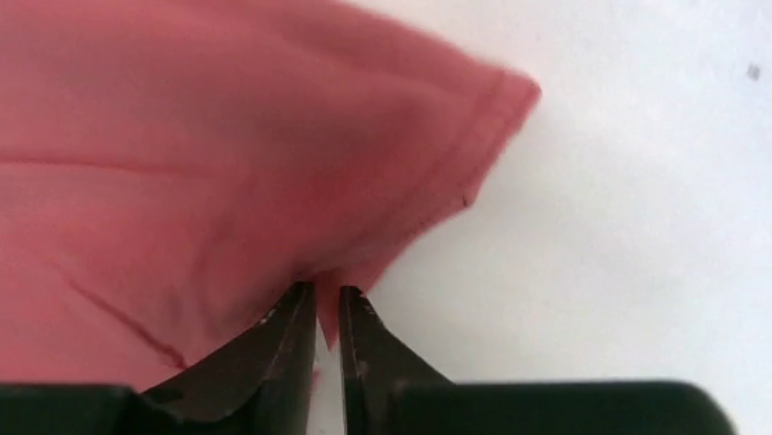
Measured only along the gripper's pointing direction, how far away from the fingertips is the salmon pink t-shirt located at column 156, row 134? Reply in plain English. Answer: Only counting the approach direction, the salmon pink t-shirt located at column 156, row 134 is forward of the fingertip plane by 2.3 cm.
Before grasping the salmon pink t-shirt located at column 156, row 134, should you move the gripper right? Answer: No
